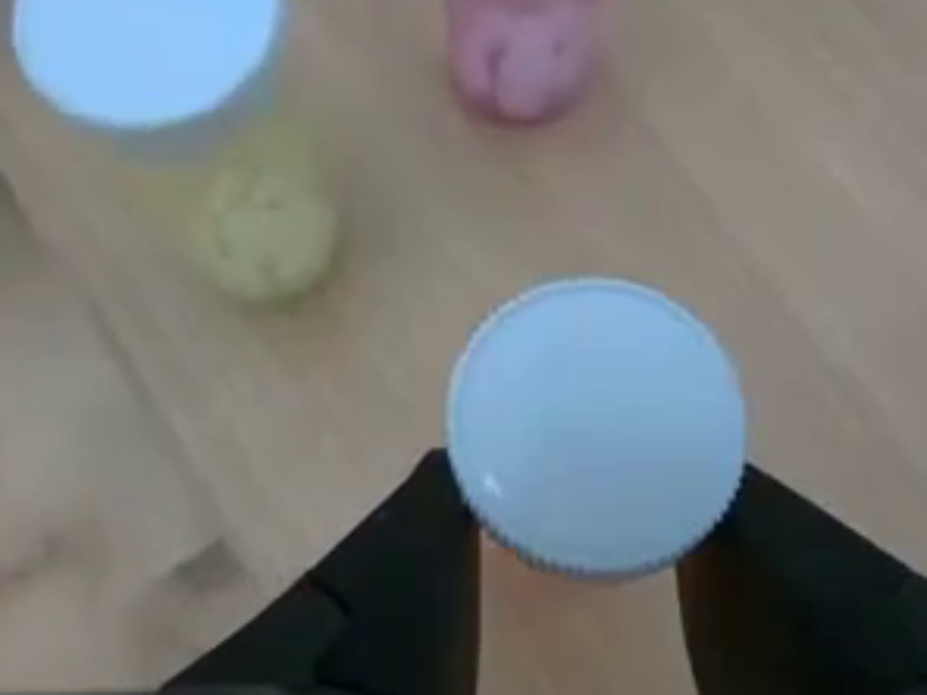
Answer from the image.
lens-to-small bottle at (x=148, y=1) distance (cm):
10
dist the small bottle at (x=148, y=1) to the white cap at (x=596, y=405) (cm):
6
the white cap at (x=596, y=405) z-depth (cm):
9
